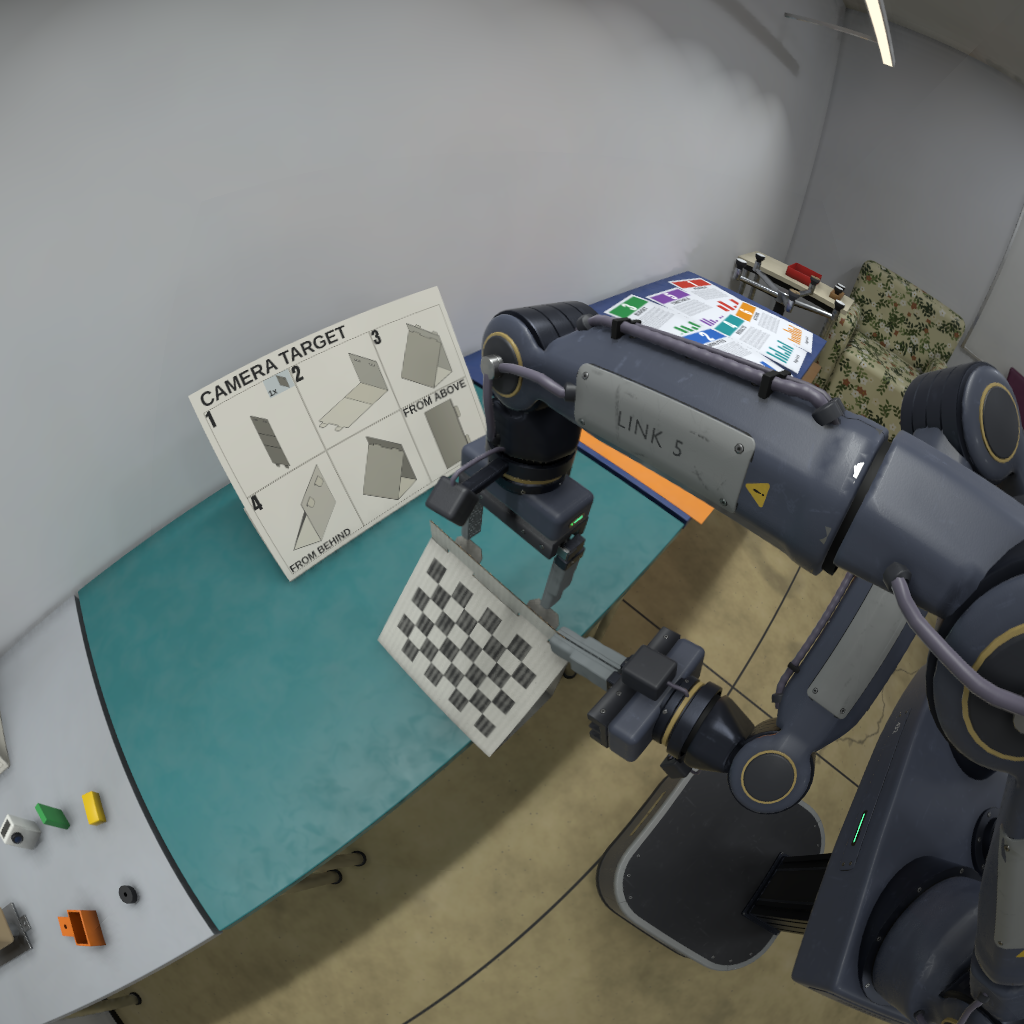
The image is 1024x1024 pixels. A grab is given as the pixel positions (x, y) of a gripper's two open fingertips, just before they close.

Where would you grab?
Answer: [[92, 784], [103, 833]]

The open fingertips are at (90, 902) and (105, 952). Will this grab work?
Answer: Yes

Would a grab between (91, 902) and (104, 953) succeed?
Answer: Yes

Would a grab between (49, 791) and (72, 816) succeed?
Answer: No

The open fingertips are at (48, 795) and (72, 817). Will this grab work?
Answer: No

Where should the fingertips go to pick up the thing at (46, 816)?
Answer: [[44, 801], [65, 835]]

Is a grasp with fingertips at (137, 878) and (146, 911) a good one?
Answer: No

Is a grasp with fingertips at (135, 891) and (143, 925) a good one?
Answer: No

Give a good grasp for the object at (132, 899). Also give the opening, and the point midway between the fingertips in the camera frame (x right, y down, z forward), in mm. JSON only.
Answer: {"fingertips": [[128, 878], [136, 911]], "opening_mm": 47, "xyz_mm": [-482, 486, 286]}

